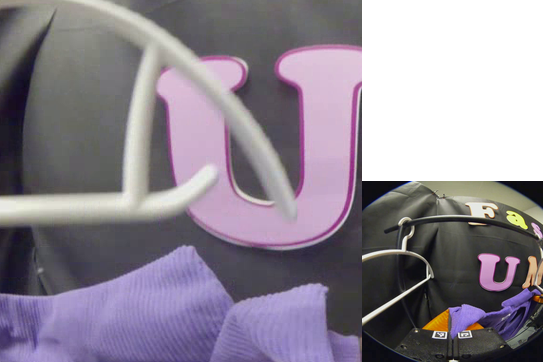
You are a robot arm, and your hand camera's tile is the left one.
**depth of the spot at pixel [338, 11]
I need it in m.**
0.291 metres

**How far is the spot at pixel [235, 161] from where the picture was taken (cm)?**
41.8 centimetres

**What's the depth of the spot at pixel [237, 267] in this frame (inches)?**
16.7 inches

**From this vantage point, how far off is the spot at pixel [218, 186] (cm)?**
42.3 centimetres

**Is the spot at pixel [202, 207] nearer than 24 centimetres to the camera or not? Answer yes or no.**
No

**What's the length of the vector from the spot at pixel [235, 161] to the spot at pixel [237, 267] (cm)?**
17.2 centimetres

